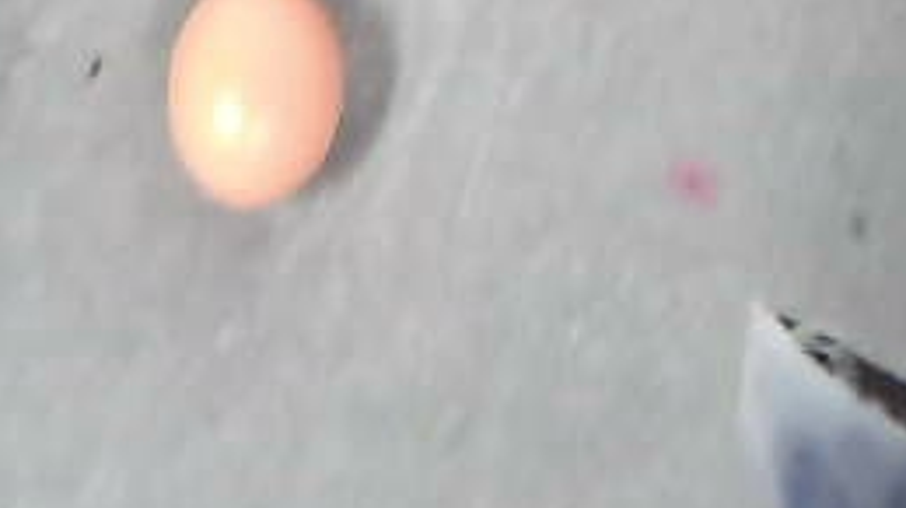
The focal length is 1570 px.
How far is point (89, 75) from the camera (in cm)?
42.5
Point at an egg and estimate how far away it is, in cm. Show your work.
Pixel: (257, 75)
Endpoints: (169, 89), (341, 89)
Size in pixels = 341 − 169 = 172 px
Real size ≈ 4.2 cm
Depth = focal length × real size ÷ size in pixels = 1570 × 4.2 ÷ 172 = 38.3 cm
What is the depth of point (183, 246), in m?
0.398
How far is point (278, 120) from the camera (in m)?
0.370
